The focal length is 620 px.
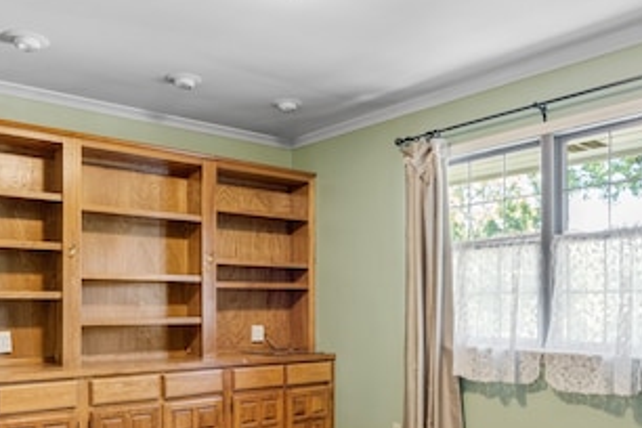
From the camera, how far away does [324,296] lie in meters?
5.01

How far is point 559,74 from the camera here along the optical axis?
11.8ft

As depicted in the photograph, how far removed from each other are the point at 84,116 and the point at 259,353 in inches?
85.7

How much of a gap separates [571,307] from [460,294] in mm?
728

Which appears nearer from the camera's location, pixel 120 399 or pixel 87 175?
pixel 120 399

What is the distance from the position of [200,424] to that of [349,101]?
248 cm

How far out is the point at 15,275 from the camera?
13.2 feet

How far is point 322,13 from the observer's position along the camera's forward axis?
3.16 metres

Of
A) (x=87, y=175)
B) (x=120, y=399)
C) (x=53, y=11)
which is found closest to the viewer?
(x=53, y=11)

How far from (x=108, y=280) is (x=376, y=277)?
75.1 inches

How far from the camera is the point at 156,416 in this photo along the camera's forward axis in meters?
3.84

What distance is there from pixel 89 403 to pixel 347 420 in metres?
1.96

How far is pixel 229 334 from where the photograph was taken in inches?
193

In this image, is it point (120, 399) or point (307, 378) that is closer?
point (120, 399)

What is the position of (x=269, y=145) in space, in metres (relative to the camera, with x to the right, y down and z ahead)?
(-0.45, -0.56, 5.45)

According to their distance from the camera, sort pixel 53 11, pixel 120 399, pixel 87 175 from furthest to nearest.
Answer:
pixel 87 175 > pixel 120 399 > pixel 53 11

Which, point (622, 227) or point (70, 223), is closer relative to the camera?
point (622, 227)

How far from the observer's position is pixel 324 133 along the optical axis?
5.20 meters

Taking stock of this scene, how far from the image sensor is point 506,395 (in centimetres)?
359

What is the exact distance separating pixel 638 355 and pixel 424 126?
2055 millimetres

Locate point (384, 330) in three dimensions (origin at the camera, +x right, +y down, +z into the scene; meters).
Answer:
(0.47, 0.86, 4.43)

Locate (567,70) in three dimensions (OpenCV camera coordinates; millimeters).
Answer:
(1367, -773, 3574)

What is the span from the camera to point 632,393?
9.81ft
